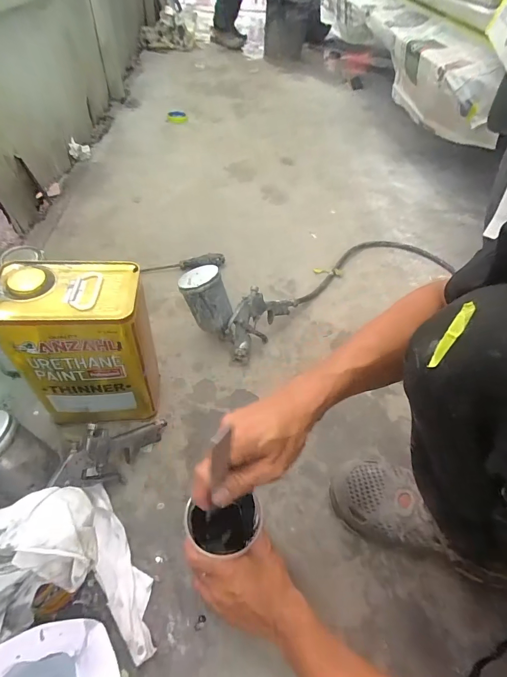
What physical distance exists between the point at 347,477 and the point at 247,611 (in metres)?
0.225

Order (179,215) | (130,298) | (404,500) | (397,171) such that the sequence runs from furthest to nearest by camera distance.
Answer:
1. (397,171)
2. (179,215)
3. (404,500)
4. (130,298)

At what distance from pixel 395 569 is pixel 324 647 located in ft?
0.741

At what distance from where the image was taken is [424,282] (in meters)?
0.883

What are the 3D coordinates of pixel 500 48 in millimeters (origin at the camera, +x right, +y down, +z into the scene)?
(554, -651, 782)

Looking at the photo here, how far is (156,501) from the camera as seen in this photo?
0.502 meters

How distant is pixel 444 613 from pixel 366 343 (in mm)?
394

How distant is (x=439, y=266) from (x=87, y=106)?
1440 mm

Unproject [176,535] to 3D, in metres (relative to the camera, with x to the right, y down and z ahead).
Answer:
(-0.105, 0.268, 0.475)

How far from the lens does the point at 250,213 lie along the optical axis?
108.8 centimetres

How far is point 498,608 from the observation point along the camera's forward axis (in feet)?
1.547

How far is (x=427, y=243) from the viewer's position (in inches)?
39.29

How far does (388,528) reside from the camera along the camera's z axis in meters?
0.470

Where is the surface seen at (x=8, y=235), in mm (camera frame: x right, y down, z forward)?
(-710, -300, 1011)

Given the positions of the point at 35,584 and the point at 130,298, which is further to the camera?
the point at 130,298

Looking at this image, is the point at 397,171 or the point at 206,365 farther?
the point at 397,171

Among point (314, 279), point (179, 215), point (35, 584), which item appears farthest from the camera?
point (179, 215)

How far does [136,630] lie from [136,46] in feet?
9.231

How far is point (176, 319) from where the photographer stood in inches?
29.82

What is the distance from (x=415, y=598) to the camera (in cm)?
46.2

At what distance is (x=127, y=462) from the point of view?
522 mm

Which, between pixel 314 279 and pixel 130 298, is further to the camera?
pixel 314 279

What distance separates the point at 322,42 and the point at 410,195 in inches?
67.30
